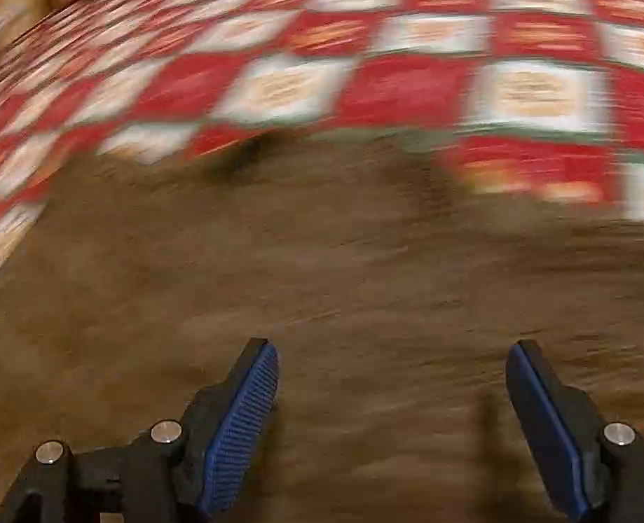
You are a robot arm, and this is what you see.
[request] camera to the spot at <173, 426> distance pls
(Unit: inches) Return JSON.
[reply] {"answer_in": 3}
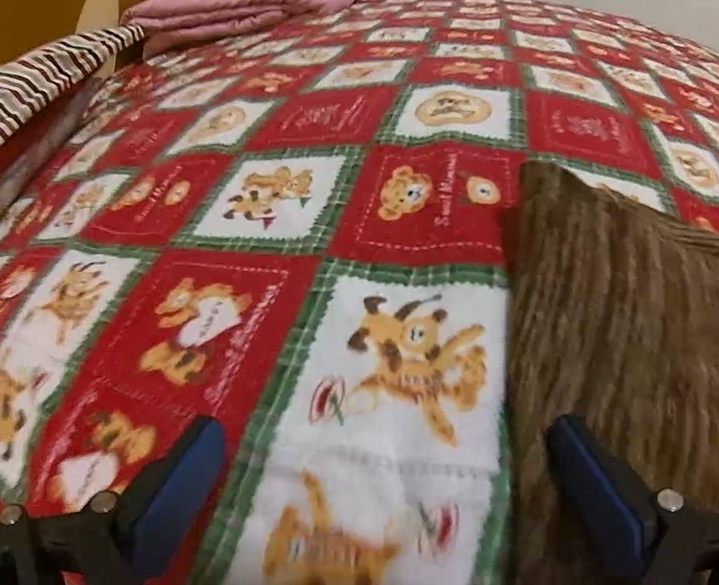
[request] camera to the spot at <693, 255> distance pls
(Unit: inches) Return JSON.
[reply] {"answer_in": 5}
